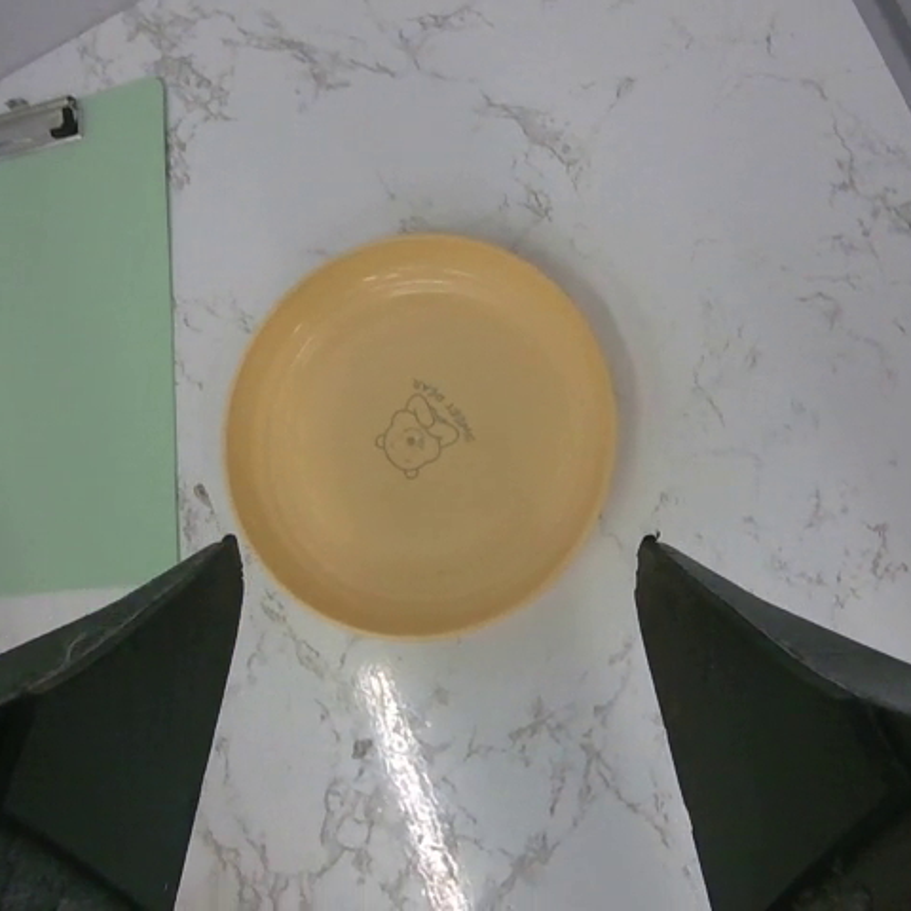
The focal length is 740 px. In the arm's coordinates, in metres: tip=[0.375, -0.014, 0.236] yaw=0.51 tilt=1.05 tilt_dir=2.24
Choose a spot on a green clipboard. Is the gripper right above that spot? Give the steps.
Green clipboard: pixel (25, 390)
Where the gripper would land: (554, 569)
Offset right in the picture ~ -0.319 m
Offset up in the picture ~ 0.111 m
Picture right, in the arm's axes = (cos(yaw), sin(yaw)) = (cos(0.51), sin(0.51)) = (0.873, 0.488)
Picture up, in the arm's axes = (-sin(yaw), cos(yaw)) = (-0.488, 0.873)
Move = offset right * picture right + offset up * picture up = -0.319 * (0.873, 0.488) + 0.111 * (-0.488, 0.873) = (-0.333, -0.059) m
New position = tip + move = (0.375, -0.014) + (-0.333, -0.059) = (0.042, -0.073) m
Distance to move = sqrt((-0.333)**2 + (-0.059)**2) = 0.338 m
Lined up (within 0.02 m)? 0.338 >= 0.02, so no
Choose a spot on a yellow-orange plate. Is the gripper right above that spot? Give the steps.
Yellow-orange plate: pixel (422, 412)
Where the gripper would land: (554, 569)
Offset right in the picture ~ -0.066 m
Offset up in the picture ~ 0.081 m
Picture right, in the arm's axes = (cos(yaw), sin(yaw)) = (cos(0.51), sin(0.51)) = (0.873, 0.488)
Picture up, in the arm's axes = (-sin(yaw), cos(yaw)) = (-0.488, 0.873)
Move = offset right * picture right + offset up * picture up = -0.066 * (0.873, 0.488) + 0.081 * (-0.488, 0.873) = (-0.097, 0.039) m
New position = tip + move = (0.375, -0.014) + (-0.097, 0.039) = (0.278, 0.025) m
Distance to move = sqrt((-0.097)**2 + 0.039**2) = 0.105 m
Lined up (within 0.02 m)? 0.105 >= 0.02, so no
